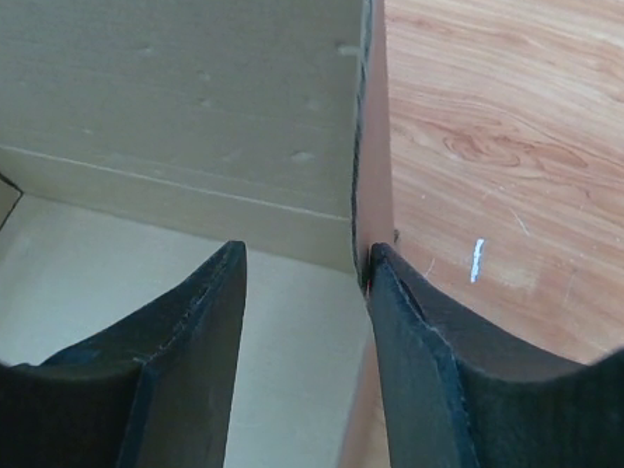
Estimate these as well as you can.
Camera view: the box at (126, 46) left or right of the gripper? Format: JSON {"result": "left"}
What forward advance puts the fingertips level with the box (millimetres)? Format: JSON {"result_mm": 63}
